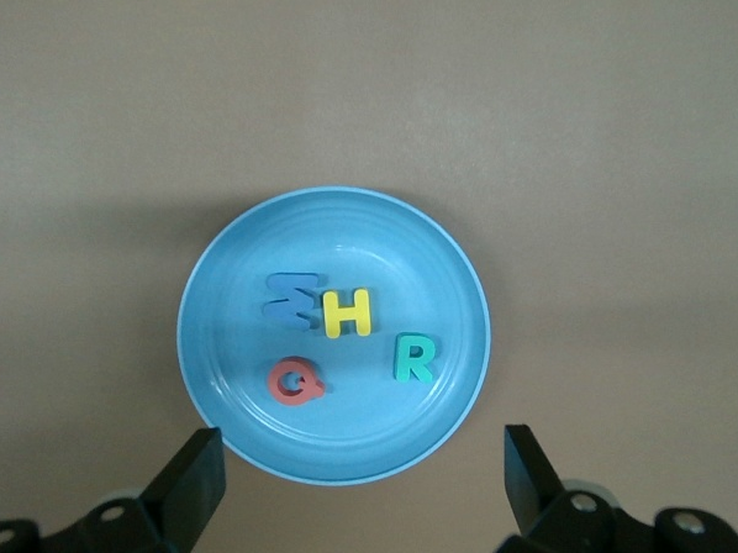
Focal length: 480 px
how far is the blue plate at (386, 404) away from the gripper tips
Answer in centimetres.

17.0 centimeters

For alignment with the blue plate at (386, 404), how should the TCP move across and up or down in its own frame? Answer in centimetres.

right 0.6 centimeters, down 6.0 centimeters

